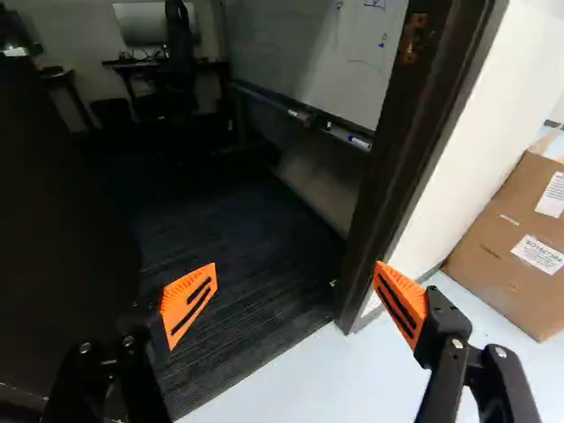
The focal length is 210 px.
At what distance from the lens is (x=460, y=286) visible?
110.5cm

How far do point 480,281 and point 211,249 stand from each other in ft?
4.789

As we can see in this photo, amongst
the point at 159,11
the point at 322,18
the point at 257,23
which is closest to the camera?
the point at 322,18

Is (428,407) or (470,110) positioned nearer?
(428,407)

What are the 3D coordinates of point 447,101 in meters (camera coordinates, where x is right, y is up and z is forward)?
(0.257, 0.196, 0.339)

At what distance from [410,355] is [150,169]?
2448 millimetres

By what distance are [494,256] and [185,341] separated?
142.9 centimetres

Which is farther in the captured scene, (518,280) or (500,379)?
(518,280)

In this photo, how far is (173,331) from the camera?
0.414 feet

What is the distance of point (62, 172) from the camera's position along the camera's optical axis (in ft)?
2.188

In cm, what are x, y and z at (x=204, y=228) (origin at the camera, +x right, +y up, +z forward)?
(-59.7, -5.3, 144.7)

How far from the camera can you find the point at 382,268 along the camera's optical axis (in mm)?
168

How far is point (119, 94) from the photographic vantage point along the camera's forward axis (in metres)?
2.550

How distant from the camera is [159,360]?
0.377ft

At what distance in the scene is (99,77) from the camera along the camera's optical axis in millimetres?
2364

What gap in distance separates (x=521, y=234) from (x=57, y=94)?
4.133 m

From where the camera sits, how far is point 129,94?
259.9cm

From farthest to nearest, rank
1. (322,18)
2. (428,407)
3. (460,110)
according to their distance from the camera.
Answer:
(322,18) > (460,110) > (428,407)

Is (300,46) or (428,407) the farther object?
(300,46)

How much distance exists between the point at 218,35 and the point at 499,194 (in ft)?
11.426

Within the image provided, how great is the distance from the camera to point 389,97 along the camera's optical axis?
411 millimetres

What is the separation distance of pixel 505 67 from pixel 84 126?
381.5cm

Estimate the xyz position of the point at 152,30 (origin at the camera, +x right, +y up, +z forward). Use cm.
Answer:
(-154.3, 212.6, 226.6)
